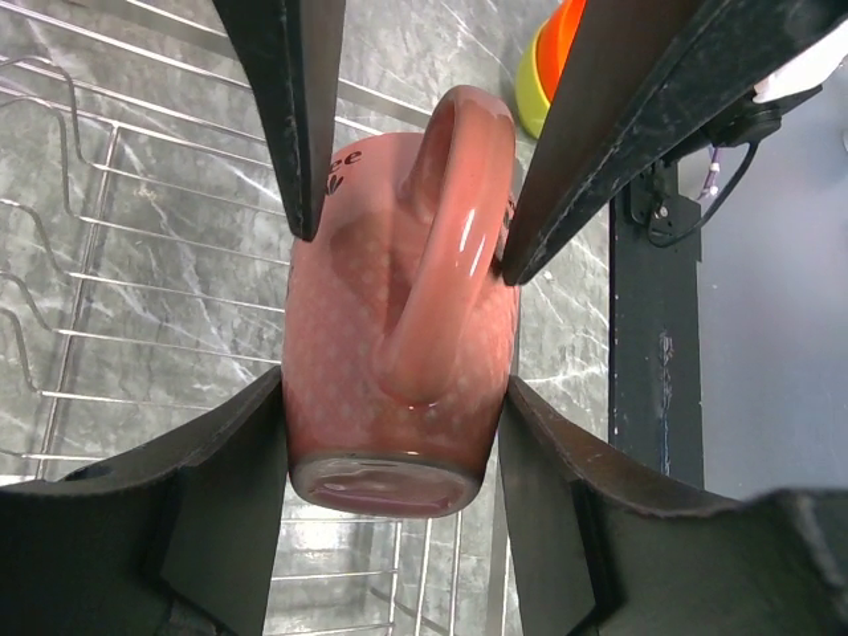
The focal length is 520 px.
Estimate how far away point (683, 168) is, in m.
0.555
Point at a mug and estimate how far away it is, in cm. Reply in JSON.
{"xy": [402, 310], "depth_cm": 11.0}
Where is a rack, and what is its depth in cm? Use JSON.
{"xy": [110, 354], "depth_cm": 28.7}
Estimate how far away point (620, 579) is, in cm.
5.8
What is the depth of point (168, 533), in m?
0.068
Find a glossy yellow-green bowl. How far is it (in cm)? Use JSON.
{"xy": [531, 98], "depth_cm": 40.5}
